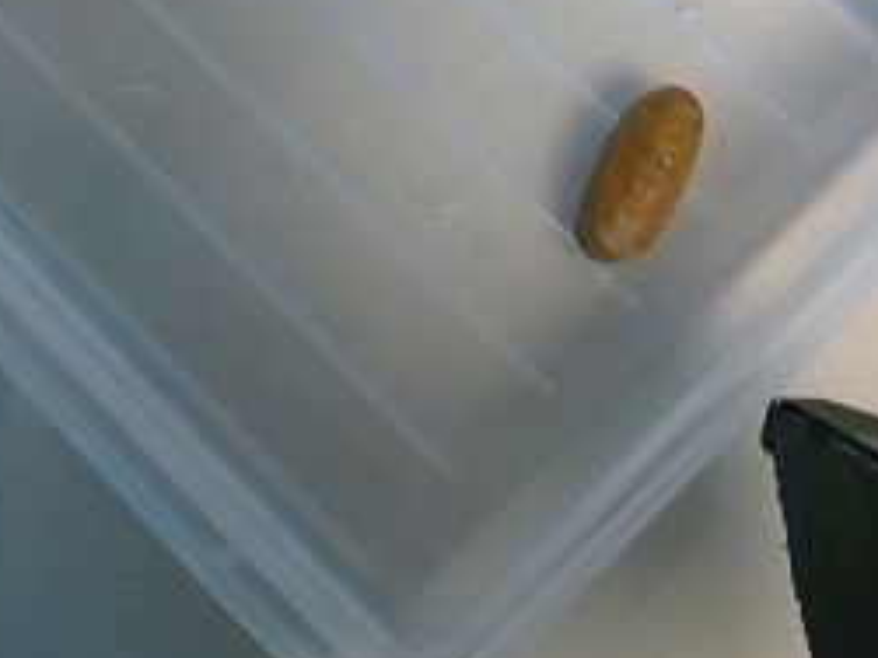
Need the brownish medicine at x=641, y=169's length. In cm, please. That's around 2.0 cm.
